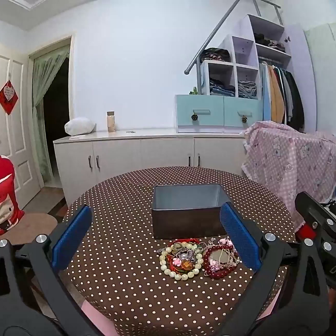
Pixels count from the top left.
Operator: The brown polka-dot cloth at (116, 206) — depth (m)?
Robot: 0.370 metres, roughly.
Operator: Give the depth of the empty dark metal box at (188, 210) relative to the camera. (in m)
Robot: The camera is 0.249 metres from the empty dark metal box at (188, 210).
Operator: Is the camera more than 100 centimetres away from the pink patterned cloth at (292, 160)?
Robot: Nope
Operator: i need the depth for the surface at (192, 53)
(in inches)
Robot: I'd estimate 49.6 inches.
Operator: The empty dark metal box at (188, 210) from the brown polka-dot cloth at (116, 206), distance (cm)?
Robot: The distance is about 19.9 centimetres.
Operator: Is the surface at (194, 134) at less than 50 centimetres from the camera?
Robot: Nope
